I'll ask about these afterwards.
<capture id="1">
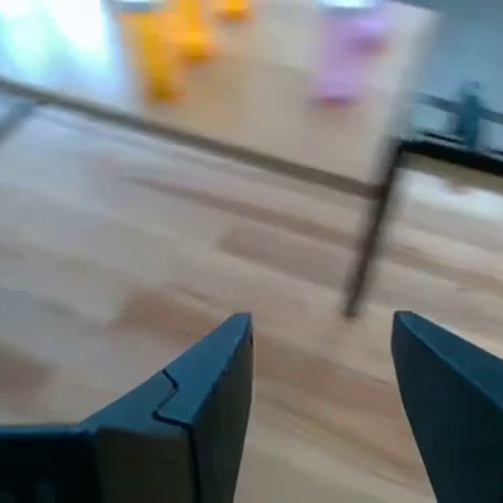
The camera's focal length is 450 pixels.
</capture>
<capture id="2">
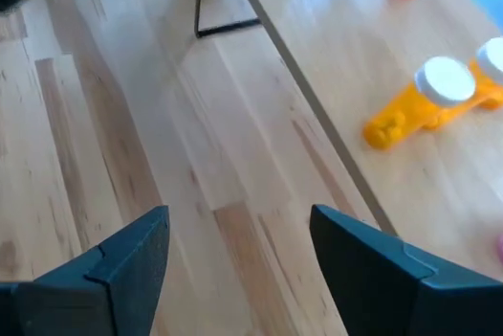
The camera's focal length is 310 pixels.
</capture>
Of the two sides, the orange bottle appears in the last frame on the right.
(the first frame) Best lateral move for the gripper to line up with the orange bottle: left.
